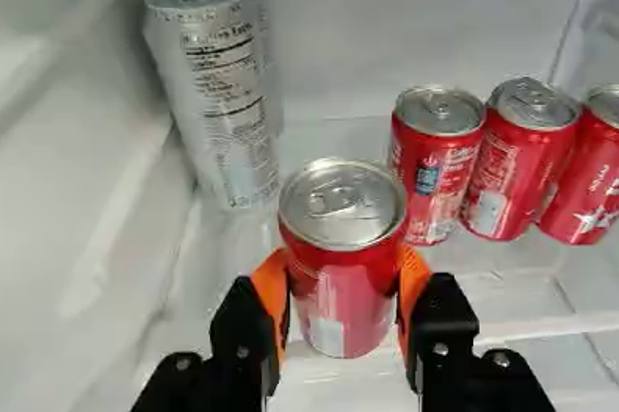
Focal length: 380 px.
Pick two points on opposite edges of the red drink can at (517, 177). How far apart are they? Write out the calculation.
Physical size ≈ 11.1 cm
Endpoints: (502, 240), (540, 82)
Apparent size = √((540 − 502)² + (240 − 82)²) = 163 px
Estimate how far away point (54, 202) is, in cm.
15.5
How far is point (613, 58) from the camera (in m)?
0.34
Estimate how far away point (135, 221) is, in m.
0.21
